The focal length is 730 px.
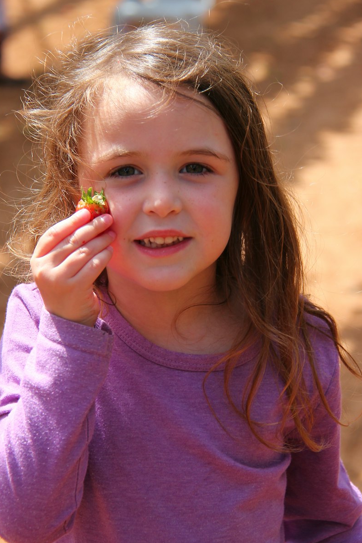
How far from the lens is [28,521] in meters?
1.32

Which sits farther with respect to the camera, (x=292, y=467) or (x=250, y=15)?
(x=250, y=15)

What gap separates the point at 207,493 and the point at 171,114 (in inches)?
30.1

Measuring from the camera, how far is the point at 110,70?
1587 mm

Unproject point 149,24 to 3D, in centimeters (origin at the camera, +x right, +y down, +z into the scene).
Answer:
(-8, -64, 190)

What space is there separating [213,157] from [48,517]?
77 cm

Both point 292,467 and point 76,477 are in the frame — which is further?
point 292,467

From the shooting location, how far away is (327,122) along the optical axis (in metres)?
6.97

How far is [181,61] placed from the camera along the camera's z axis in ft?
5.15

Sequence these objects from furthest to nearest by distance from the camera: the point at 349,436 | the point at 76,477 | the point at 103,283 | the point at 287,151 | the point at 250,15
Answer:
the point at 250,15 > the point at 287,151 > the point at 349,436 > the point at 103,283 > the point at 76,477

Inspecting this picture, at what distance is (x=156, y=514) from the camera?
1462 millimetres

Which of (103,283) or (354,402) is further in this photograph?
(354,402)

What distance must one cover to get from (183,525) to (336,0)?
9064 millimetres

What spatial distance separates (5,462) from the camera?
1330 mm

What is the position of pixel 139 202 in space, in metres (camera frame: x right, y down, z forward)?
(-0.08, -0.13, 1.44)

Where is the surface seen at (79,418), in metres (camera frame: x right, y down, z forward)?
(-0.18, 0.27, 1.31)

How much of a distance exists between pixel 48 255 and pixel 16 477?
1.38 feet

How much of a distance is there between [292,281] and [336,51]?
7143 mm

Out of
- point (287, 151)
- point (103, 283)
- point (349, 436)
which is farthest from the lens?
point (287, 151)

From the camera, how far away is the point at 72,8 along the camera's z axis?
29.1 feet

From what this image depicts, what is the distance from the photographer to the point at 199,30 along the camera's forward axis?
7.02 feet

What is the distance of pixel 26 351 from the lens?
4.94ft

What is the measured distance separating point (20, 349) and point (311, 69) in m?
7.03
